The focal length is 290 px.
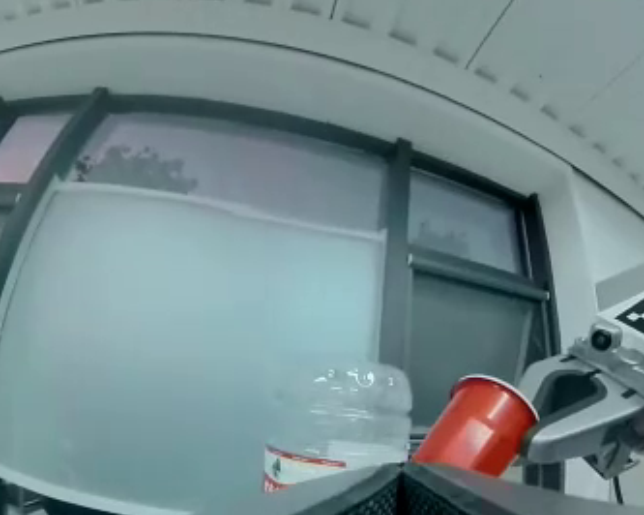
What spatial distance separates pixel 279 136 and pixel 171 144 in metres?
0.525

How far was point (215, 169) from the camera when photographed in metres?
1.384

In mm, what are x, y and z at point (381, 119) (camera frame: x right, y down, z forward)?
(272, -698, 1436)

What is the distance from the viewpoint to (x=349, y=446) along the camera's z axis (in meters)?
0.355

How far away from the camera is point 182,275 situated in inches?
44.93

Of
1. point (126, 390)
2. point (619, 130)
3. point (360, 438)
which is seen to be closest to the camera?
point (360, 438)

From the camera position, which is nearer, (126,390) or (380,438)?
(380,438)

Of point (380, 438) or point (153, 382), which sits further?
point (153, 382)

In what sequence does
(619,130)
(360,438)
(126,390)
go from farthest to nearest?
(619,130) > (126,390) > (360,438)

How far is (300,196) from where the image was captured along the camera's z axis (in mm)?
1365

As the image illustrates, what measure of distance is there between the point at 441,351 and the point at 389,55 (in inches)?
55.99

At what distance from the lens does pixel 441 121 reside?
4.392ft

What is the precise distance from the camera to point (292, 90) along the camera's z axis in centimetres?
140.2

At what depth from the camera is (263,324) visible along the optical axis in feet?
3.585

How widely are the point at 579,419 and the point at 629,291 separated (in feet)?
4.291

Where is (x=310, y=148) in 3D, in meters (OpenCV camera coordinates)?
(-0.068, -0.547, 1.505)

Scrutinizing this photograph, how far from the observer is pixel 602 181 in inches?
53.38

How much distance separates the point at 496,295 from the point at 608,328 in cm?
130.6

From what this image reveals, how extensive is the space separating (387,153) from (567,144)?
1090mm

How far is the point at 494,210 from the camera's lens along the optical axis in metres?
1.596

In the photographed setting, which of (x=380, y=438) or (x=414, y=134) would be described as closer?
(x=380, y=438)

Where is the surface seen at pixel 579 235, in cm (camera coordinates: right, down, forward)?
(128.5, -18.4, 116.6)

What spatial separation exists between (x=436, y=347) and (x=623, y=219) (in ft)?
5.209
